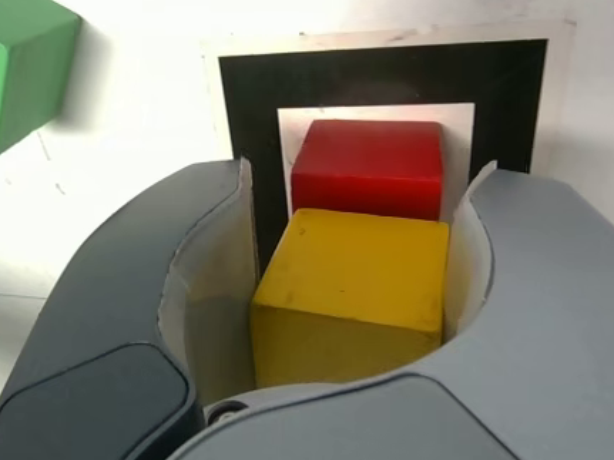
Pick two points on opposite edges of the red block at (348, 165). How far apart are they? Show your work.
Real size ≈ 3.9 cm
Endpoints: (295, 161), (441, 172)
Size in pixels = √((441 − 295)² + (172 − 161)²) = 146 px
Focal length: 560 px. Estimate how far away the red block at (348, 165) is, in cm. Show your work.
Depth = focal length × real size ÷ size in pixels = 560 × 3.9 ÷ 146 = 15.0 cm
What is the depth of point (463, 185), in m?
0.183
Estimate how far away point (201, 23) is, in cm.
17.7
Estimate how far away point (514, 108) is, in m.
0.166
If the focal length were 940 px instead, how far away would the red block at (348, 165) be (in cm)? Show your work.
Depth = focal length × real size ÷ size in pixels = 940 × 3.9 ÷ 146 = 25.1 cm
